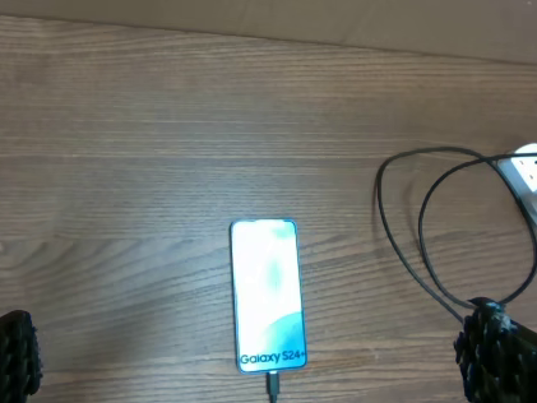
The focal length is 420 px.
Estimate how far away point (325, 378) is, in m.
0.449
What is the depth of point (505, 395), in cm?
8.0
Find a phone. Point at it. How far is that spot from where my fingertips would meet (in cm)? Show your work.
Where the fingertips would meet: pixel (232, 333), depth ~ 9.5 cm
Phone: pixel (268, 306), depth ~ 44.3 cm
Ahead = object depth - fingertip depth = 44.3 - 9.5 = 34.8 cm
Right of the fingertips ~ 3.4 cm
Down from the fingertips ~ 9.4 cm
Distance = sqrt(ahead**2 + right**2 + down**2) = sqrt(34.8**2 + 3.4**2 + 9.4**2) = 36.2 cm
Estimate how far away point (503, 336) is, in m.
0.082
